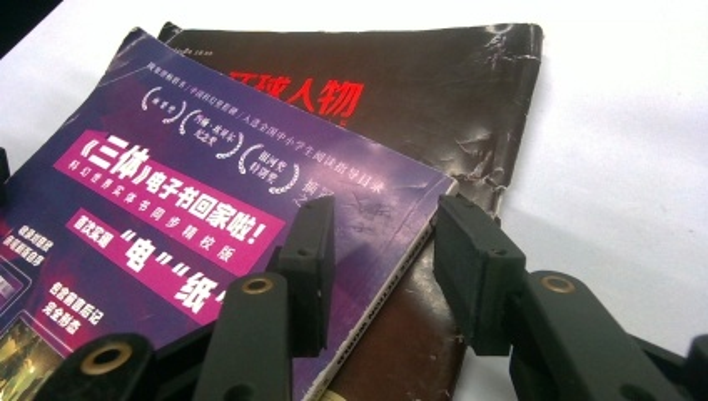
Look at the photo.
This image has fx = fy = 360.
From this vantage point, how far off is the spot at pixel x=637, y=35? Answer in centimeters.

13.8 cm

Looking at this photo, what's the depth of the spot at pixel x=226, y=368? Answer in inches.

1.9 in

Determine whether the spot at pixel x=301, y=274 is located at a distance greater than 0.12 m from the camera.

no

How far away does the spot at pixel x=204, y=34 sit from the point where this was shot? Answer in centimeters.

21.1 cm

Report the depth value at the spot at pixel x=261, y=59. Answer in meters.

0.186 m

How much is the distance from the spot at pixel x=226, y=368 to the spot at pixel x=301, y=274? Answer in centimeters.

2.4 cm

